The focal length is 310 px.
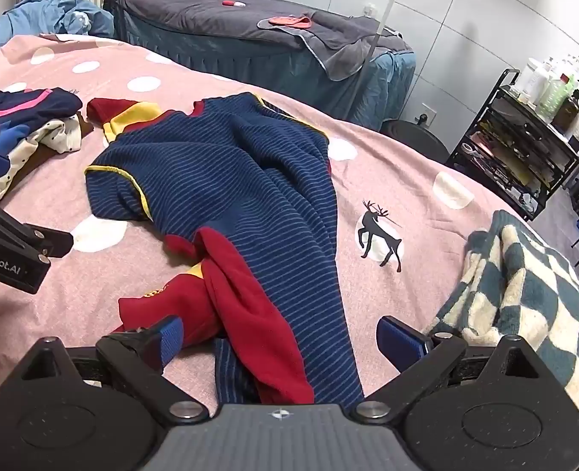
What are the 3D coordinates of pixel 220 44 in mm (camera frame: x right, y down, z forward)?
(-257, -721, 1003)

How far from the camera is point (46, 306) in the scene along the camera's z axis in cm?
23.4

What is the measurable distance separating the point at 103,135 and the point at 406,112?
4.730ft

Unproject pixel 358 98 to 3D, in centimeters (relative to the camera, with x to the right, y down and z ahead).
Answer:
(23.3, -45.3, 95.6)

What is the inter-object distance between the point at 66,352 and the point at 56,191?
37.7 centimetres

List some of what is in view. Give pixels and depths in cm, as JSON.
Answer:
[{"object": "folded green-and-cream checked blanket", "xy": [536, 299], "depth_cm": 19.4}, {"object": "grey massage bed", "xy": [263, 34], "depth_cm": 87.0}, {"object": "black shelf cart", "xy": [527, 145], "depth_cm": 74.7}]

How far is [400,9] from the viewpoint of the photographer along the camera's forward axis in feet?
3.648

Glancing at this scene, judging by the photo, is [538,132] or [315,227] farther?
[538,132]

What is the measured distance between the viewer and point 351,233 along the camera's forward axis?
351mm

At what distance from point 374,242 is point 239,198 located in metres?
0.158

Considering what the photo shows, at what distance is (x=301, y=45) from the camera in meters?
0.832

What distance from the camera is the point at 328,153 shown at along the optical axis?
45.7 cm

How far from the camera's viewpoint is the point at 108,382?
0.239 feet

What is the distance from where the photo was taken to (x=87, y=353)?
0.239 feet

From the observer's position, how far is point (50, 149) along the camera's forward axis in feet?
1.185

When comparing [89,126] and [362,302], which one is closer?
[362,302]

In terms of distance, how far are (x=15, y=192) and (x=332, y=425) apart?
1.562ft

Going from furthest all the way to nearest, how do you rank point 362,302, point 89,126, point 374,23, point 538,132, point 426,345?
point 374,23 → point 538,132 → point 89,126 → point 362,302 → point 426,345
